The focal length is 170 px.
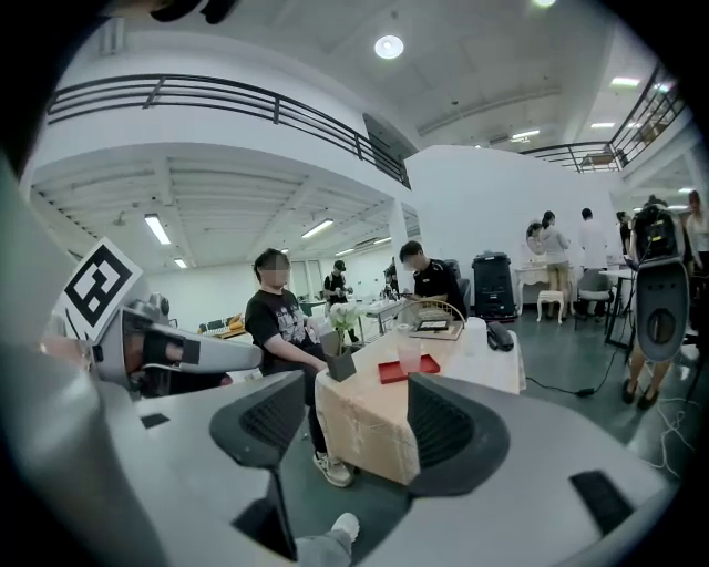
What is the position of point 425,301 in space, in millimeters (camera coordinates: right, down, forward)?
(652, 123, 1466)

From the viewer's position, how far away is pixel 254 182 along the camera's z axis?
184.2cm

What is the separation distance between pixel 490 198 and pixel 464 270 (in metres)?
1.431

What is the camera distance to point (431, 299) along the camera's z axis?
1.486 m

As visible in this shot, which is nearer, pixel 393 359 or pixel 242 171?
pixel 393 359

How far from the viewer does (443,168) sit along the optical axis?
2.757m

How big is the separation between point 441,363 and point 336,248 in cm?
548.2

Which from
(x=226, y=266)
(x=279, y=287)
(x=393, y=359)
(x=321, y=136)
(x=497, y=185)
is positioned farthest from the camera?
(x=226, y=266)

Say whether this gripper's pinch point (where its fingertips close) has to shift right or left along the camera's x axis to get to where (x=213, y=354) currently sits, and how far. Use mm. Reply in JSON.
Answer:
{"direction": "left", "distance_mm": 111}

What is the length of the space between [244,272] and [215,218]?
9.639 feet

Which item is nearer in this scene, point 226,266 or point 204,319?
point 204,319

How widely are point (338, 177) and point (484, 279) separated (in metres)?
2.566

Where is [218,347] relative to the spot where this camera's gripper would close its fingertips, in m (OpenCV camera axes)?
(-0.107, -0.004, 0.006)

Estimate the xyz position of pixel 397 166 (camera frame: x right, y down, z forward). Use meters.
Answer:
(0.989, -2.871, 3.364)

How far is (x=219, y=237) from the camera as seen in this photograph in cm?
304.0

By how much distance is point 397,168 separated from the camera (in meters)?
3.355

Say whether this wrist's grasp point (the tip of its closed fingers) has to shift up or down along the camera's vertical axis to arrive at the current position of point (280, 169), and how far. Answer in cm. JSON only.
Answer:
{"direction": "up", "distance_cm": 158.4}

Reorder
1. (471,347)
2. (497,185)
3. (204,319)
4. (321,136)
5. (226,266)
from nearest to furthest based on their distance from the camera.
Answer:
(471,347), (321,136), (497,185), (204,319), (226,266)

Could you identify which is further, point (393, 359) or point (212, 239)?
point (212, 239)

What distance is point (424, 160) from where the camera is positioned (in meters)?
2.971

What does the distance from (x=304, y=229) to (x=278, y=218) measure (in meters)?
1.121

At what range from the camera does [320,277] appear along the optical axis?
586.0 cm

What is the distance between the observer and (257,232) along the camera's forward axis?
136.24 inches

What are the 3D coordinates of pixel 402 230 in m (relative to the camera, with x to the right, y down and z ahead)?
(0.863, -1.045, 2.878)

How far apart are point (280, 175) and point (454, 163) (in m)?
3.223

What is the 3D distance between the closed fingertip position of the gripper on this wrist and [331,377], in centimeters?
52.6

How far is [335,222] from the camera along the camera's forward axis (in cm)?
402.2
